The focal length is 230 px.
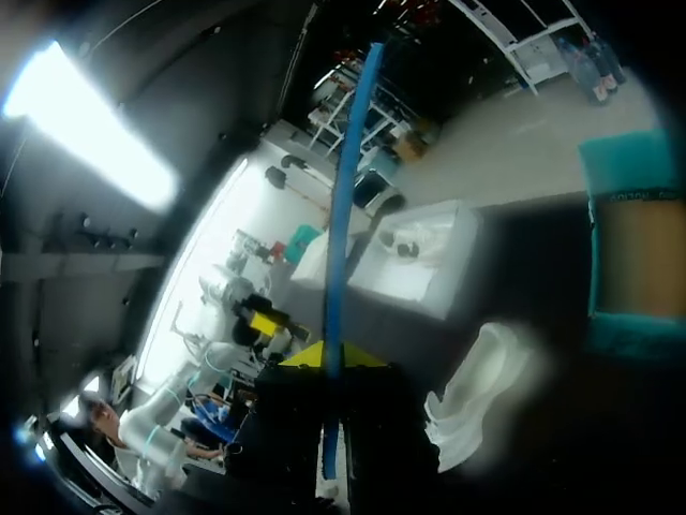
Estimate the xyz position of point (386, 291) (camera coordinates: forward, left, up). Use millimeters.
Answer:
(735, -167, -108)

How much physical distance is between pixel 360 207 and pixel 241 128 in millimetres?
4326

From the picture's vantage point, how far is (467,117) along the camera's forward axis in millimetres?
2255

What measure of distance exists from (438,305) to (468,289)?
0.084m

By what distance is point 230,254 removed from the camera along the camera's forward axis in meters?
1.568

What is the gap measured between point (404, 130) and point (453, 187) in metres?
1.465

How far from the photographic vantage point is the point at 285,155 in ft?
15.393

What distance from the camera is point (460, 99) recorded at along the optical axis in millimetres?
2659

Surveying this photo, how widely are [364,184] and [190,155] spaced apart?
3.510 metres

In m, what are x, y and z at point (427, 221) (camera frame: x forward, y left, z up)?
(0.606, -0.260, 0.106)

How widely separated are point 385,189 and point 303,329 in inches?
58.04

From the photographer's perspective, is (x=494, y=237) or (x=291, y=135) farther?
(x=291, y=135)

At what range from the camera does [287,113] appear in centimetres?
459.6

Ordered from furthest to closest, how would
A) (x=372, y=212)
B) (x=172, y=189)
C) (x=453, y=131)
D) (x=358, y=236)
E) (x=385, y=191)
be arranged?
(x=172, y=189) > (x=453, y=131) > (x=372, y=212) > (x=385, y=191) > (x=358, y=236)

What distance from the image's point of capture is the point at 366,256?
796 mm

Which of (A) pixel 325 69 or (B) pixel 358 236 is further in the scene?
(A) pixel 325 69

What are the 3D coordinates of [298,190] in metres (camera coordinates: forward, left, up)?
(4.725, 0.820, 1.482)

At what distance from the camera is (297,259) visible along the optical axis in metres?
1.861

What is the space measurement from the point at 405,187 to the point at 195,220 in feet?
13.286

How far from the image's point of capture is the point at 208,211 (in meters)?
4.039

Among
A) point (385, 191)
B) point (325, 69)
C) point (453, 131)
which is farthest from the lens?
point (325, 69)

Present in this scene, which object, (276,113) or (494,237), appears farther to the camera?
(276,113)

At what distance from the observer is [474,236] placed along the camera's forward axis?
19.89 inches
